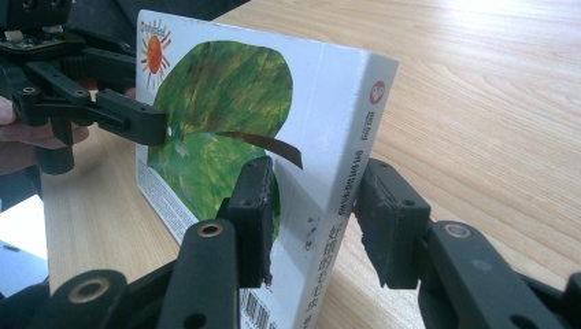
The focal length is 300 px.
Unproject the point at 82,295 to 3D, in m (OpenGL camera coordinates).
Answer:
(-0.036, -0.023, -0.051)

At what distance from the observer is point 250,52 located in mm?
101

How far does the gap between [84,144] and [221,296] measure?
0.34 metres

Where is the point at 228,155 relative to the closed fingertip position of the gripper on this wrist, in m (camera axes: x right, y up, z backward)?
(-0.034, 0.010, -0.008)

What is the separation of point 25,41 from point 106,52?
4.4cm

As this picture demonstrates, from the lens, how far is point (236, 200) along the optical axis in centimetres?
7.1

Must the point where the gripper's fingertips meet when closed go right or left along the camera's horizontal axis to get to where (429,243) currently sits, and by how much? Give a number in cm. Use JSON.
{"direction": "right", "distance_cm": 2.3}

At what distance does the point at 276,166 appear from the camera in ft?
0.32

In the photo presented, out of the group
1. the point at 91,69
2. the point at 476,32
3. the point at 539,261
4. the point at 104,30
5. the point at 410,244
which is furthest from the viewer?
the point at 104,30

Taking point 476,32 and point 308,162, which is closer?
point 308,162

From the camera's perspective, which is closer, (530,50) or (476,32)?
(530,50)

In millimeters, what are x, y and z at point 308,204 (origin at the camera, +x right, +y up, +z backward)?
(6, -12, -88)

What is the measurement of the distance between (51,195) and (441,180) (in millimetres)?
318

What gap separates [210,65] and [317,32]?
0.27 meters

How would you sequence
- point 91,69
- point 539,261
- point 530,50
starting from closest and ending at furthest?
1. point 539,261
2. point 91,69
3. point 530,50

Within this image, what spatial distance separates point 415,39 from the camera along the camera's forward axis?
292mm

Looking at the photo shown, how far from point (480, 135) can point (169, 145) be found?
0.642ft

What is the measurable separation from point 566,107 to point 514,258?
0.392 feet

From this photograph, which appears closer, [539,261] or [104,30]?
[539,261]

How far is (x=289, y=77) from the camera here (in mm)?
89

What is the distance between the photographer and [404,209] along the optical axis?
0.226 feet

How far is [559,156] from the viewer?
0.17 meters

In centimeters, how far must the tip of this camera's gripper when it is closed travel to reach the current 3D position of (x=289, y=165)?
2.3

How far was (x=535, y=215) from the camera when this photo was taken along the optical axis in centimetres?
14.8

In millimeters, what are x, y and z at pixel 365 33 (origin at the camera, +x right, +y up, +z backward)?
(83, 144, -326)

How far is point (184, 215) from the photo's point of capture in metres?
0.17

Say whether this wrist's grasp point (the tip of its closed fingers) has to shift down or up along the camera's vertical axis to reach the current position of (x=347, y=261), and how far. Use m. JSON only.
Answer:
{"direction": "down", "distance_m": 0.044}
